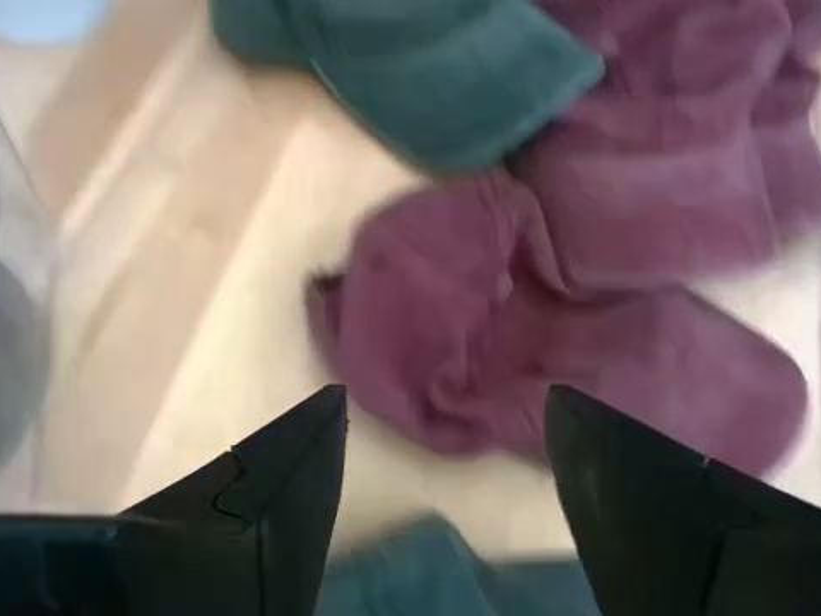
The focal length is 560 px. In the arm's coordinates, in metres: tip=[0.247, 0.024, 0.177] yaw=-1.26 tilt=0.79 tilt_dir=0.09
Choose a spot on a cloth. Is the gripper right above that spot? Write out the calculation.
Cloth: pixel (414, 59)
Going straight down, the gripper lands at: (325, 503)
Error right in the picture ≈ 0.038 m
Error up in the picture ≈ 0.253 m
Picture right, in the arm's axes = (cos(yaw), sin(yaw)) = (cos(-1.26), sin(-1.26)) = (0.306, -0.952)
Picture up, in the arm's axes = (-sin(yaw), cos(yaw)) = (0.952, 0.306)
Move = error right × picture right + error up × picture up = 0.038 × (0.306, -0.952) + 0.253 × (0.952, 0.306) = (0.252, 0.041) m
Target = tip + move = (0.247, 0.024) + (0.252, 0.041) = (0.499, 0.065) m
Distance to move = √(0.252² + 0.041²) = 0.255 m
Lined up (within 0.02 m)? 0.255 ≥ 0.02, so no
